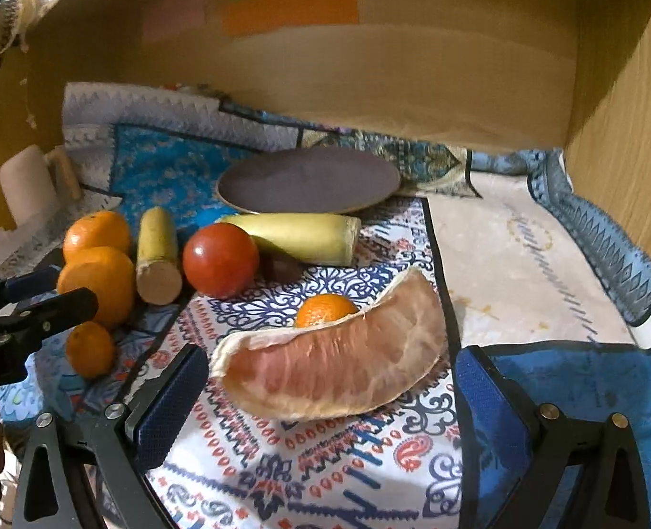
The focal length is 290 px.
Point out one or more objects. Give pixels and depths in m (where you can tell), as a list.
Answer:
- wooden side wall (649,142)
- pomelo segment (335,366): 0.107 m
- mandarin (325,310): 0.132 m
- dark round plate (309,180): 0.316 m

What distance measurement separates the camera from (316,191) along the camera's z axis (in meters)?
0.295

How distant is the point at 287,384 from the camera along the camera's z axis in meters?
0.102

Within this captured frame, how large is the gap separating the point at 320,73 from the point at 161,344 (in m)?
0.378

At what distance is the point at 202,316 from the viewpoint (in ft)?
0.559

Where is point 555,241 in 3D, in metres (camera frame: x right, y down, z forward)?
(0.227, -0.024, 0.225)

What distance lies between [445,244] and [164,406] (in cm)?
22.3

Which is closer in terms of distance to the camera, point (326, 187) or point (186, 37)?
point (326, 187)

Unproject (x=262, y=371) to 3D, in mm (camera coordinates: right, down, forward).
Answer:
(-23, 38, 100)

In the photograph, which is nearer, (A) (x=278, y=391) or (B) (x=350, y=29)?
(A) (x=278, y=391)

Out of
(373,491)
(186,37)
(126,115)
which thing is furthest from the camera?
(186,37)

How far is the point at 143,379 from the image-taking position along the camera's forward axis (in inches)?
5.05

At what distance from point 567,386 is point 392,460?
0.331 feet

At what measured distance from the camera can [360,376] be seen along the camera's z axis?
4.31 inches

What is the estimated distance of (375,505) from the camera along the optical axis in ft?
0.264

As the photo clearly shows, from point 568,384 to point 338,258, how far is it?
0.163m

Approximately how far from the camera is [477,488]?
77mm

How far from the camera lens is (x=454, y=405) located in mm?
112
